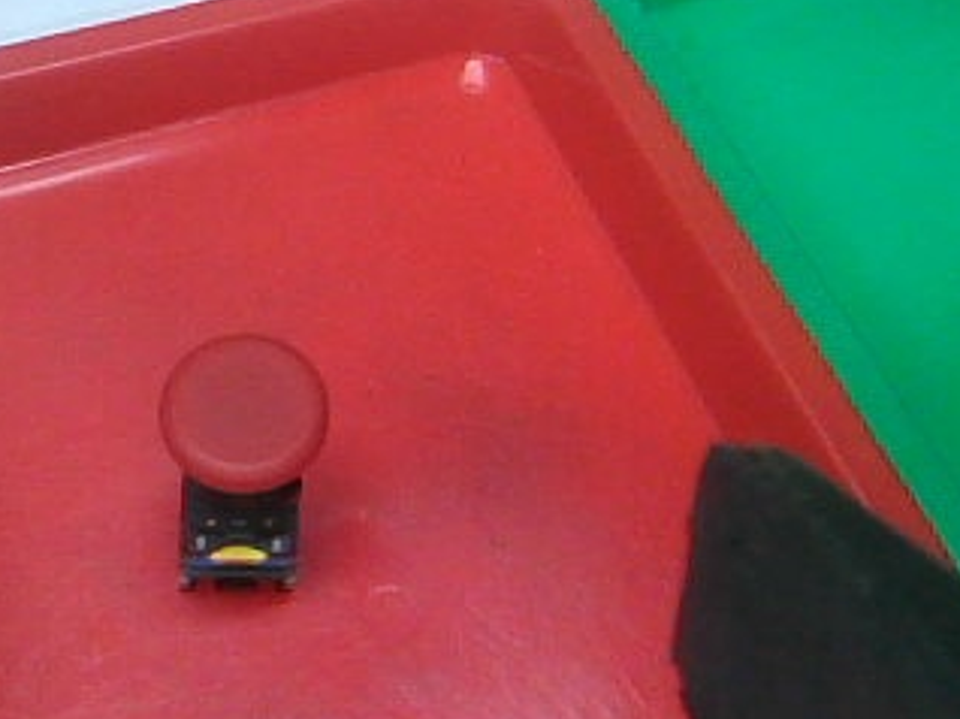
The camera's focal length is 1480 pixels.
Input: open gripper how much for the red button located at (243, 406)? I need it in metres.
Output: Approx. 0.037 m.
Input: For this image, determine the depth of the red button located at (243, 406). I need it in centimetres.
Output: Approx. 32.9 cm.
